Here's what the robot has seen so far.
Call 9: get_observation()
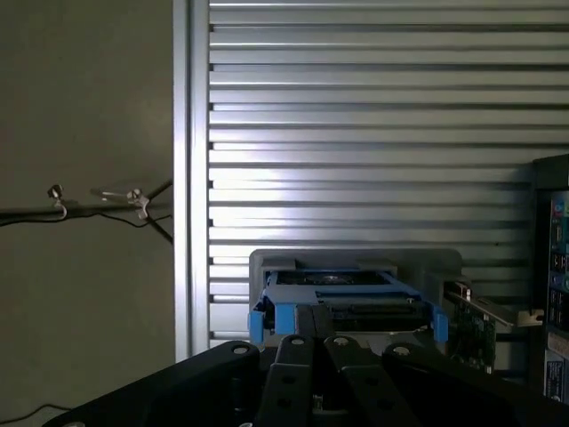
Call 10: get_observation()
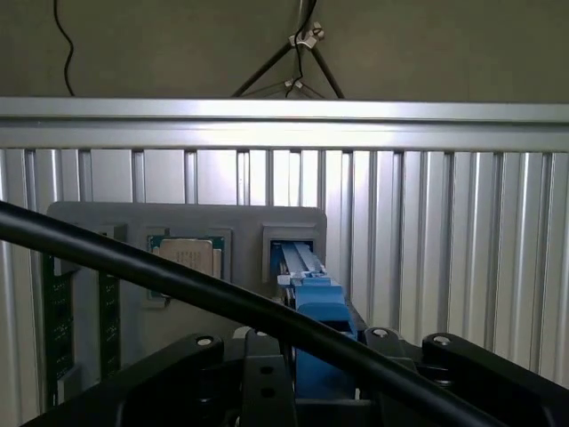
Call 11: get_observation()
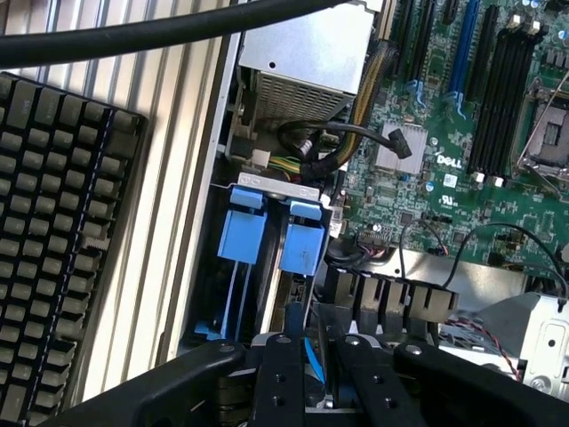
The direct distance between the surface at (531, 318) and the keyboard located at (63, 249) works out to 387 mm.
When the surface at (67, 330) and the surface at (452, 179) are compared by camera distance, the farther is the surface at (452, 179).
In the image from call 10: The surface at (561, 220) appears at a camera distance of 282 mm.
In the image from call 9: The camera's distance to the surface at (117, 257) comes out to 1222 mm.
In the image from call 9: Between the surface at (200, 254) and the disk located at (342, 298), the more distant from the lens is the surface at (200, 254).
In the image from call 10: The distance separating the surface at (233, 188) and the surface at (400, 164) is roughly 131 mm.
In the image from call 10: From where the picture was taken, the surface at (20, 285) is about 264 mm away.
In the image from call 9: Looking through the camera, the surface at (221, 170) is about 364 mm away.
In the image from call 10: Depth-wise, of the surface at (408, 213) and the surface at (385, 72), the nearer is the surface at (408, 213).
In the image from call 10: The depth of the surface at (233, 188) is 265 mm.
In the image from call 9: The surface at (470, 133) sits 358 mm from the camera.
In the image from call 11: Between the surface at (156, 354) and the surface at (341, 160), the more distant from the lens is the surface at (156, 354).
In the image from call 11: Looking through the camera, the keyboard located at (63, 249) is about 293 mm away.
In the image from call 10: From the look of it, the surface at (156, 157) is 262 mm from the camera.
